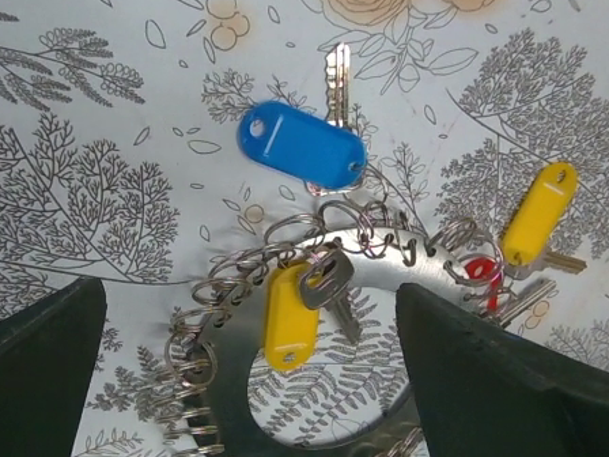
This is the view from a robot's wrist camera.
**When adding a border on one side to centre the yellow key @ (552, 191), which side is left without a border, left or right?**
left

**If a person has spotted the yellow key @ (552, 191), is looking rightward in the picture the right advice for finding the blue key @ (286, 139)?**
no

